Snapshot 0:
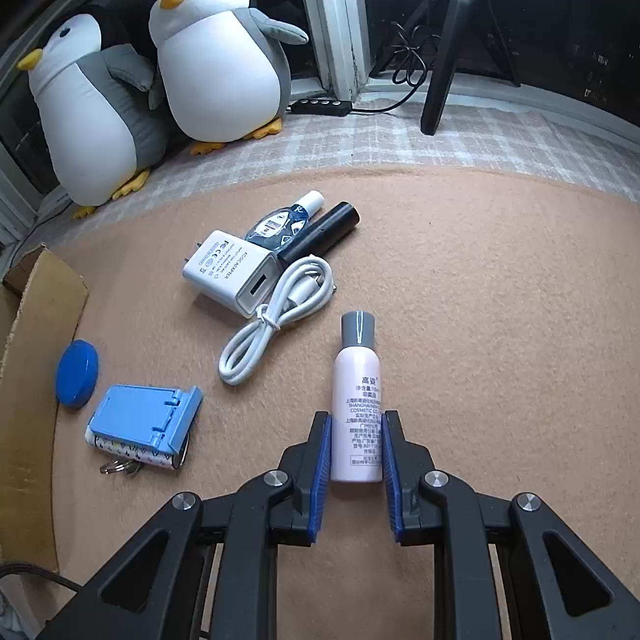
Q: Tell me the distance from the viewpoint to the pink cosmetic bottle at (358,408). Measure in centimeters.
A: 11
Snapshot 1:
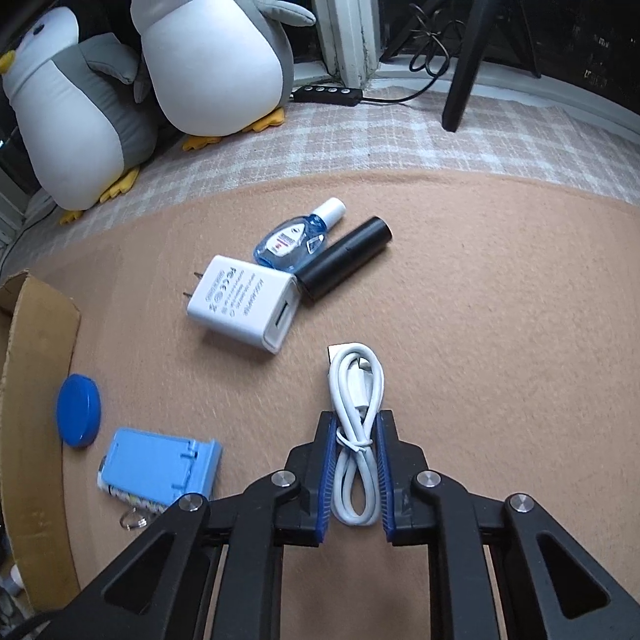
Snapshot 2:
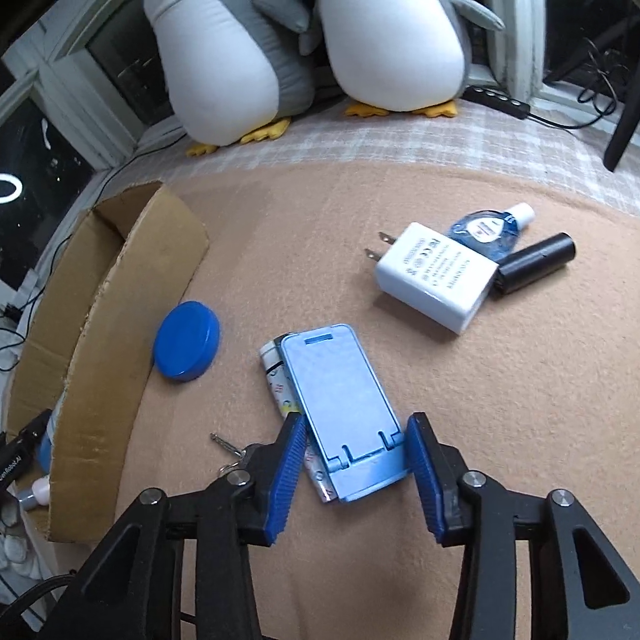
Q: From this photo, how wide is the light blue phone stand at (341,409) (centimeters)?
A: 3
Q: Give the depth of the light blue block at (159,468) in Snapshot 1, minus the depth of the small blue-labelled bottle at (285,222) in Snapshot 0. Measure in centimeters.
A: -4
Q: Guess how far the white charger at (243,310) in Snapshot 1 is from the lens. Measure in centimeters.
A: 13
